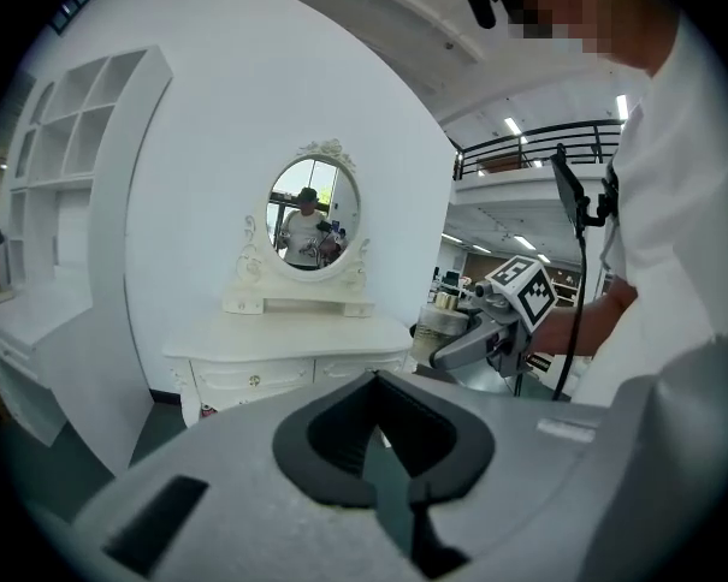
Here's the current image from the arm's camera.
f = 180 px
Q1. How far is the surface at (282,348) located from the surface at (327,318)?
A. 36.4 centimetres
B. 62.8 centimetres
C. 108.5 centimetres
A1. A

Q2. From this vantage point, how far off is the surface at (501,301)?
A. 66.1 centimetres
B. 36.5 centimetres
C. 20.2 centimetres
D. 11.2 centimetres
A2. C

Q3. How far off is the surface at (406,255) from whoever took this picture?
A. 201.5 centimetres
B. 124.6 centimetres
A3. B

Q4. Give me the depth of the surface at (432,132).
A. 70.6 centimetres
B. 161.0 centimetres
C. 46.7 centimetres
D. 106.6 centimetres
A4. D

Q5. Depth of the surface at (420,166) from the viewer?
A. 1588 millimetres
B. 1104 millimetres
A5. B

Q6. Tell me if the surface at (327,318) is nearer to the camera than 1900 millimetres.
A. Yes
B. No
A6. A

